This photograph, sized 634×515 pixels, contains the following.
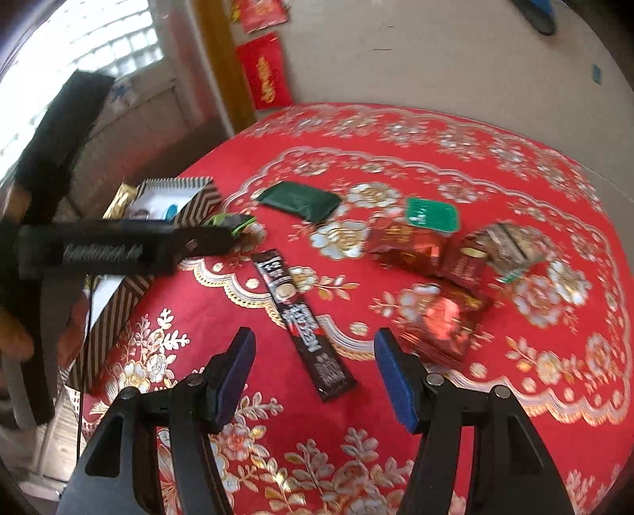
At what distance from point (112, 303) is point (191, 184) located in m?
0.21

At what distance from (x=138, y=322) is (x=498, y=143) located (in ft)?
2.10

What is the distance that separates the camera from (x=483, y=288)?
0.565ft

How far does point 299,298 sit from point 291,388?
7.0 centimetres

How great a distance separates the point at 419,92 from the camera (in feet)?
1.43

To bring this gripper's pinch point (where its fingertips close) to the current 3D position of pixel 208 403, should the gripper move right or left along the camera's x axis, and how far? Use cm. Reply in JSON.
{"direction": "left", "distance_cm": 3.6}

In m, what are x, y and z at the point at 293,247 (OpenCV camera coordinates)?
(-0.021, -0.019, 0.238)

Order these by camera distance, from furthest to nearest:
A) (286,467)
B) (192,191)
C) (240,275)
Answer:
(192,191), (240,275), (286,467)

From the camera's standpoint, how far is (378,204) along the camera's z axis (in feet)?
0.84

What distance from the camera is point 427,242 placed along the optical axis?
18.5cm

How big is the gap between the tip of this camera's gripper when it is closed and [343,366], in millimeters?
43

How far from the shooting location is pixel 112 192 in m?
0.46

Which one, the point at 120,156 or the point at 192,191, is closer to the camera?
the point at 192,191

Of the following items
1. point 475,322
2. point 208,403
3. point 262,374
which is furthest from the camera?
point 262,374

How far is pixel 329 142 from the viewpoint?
38.2cm

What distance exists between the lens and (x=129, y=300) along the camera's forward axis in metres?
0.22

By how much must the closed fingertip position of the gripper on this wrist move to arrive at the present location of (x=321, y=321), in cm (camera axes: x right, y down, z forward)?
(0.4, 0.5, 5.6)

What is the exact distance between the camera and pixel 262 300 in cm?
20.5

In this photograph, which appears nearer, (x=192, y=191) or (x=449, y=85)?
(x=192, y=191)

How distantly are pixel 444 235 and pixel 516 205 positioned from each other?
0.493 feet

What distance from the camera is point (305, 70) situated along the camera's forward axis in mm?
520

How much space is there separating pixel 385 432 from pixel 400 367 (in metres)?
0.08

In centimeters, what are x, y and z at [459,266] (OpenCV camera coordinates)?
(11.3, -0.1, 16.7)

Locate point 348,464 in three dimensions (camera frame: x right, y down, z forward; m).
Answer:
(0.022, 0.124, 0.116)

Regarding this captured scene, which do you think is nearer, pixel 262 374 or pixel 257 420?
pixel 257 420

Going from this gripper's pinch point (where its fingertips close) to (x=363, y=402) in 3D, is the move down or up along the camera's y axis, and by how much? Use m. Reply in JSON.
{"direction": "down", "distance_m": 0.053}

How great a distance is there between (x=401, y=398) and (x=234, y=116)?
2.828 feet
